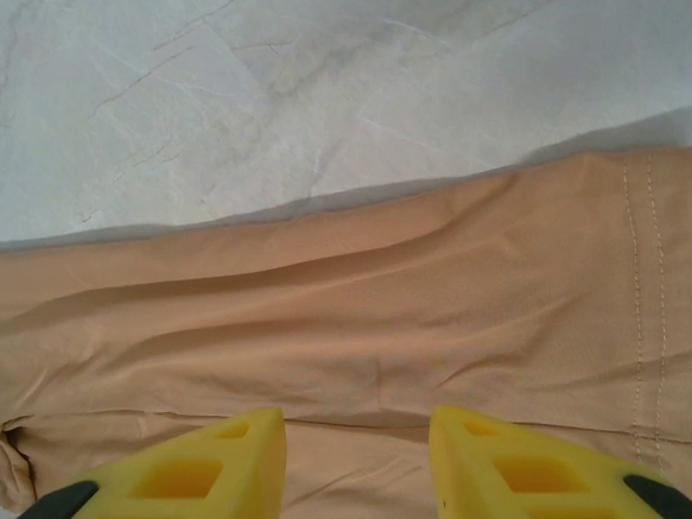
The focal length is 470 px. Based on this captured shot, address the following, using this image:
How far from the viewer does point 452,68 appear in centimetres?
15.6

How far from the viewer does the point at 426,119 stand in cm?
16.4

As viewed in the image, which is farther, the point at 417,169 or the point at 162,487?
the point at 417,169

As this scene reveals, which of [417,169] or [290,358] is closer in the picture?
[417,169]

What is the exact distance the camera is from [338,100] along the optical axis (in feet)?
0.571

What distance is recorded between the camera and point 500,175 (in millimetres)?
160

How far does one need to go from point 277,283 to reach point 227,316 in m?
0.038

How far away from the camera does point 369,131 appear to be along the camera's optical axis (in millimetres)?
174

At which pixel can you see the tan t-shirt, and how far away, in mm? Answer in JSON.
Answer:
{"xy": [389, 312], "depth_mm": 194}

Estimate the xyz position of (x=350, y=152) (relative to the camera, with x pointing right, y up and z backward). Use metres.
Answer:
(0.002, 0.041, -0.179)

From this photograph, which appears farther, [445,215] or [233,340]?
[233,340]

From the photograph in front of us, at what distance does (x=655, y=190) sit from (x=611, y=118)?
0.027m

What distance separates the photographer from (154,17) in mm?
193

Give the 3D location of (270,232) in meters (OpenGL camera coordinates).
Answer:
(-0.033, 0.012, -0.202)

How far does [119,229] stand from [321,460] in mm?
157

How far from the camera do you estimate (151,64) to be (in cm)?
20.1

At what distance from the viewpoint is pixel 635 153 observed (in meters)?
0.143
